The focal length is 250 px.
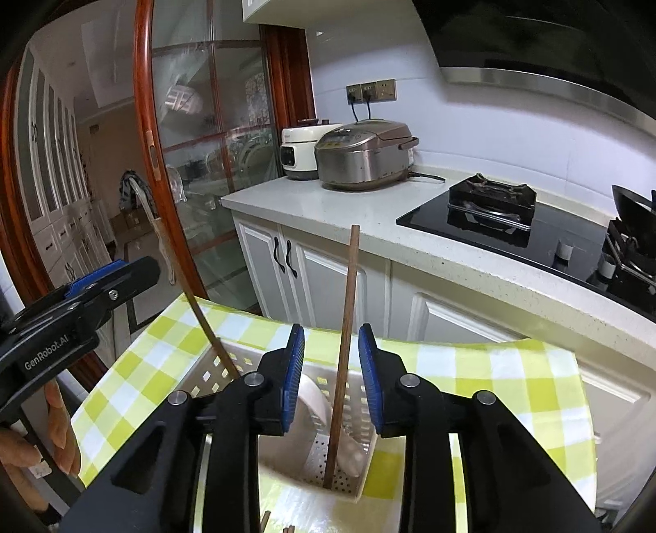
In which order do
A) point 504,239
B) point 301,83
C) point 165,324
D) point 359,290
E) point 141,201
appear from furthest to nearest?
point 141,201 > point 301,83 > point 359,290 > point 165,324 > point 504,239

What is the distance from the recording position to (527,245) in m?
0.369

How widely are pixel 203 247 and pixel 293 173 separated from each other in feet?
1.866

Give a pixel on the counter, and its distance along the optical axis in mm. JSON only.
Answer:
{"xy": [369, 213], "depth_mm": 570}

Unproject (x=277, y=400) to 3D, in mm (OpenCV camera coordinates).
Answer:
(-17, 42, 73)

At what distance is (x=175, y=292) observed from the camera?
190.6 centimetres

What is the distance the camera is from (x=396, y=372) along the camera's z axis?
86mm

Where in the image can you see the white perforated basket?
(361, 459)

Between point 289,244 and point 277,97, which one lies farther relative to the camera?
point 277,97

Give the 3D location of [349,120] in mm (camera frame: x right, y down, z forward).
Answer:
(91, -705, 1034)

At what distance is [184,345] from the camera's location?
0.390 m

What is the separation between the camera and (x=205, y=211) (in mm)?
1074

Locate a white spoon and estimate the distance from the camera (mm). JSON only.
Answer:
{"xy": [314, 400], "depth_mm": 170}

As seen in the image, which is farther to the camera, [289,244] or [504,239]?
[289,244]

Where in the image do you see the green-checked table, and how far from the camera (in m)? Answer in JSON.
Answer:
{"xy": [492, 369], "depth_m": 0.287}

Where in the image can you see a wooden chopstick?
[345,349]

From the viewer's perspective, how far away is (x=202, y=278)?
3.820 feet

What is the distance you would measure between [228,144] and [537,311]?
1.291 meters

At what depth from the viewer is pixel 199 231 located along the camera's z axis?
108.2 cm

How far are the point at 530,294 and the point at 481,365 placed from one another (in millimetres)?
125

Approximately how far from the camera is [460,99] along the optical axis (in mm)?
650

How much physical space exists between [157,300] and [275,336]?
6.542ft
